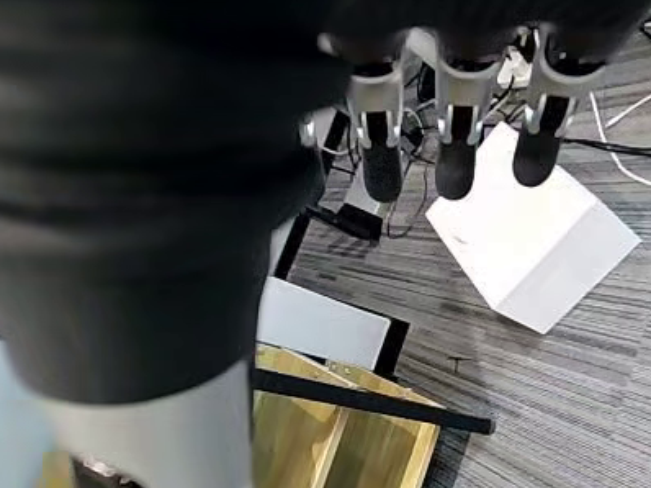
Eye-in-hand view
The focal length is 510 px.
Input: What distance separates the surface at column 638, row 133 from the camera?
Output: 78.8 centimetres
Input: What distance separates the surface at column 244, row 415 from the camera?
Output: 7.7 centimetres
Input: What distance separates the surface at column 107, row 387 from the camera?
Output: 6.3 centimetres
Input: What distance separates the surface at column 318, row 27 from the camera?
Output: 6.1 centimetres
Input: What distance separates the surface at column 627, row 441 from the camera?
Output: 62.7 centimetres
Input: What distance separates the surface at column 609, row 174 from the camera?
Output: 80.3 centimetres
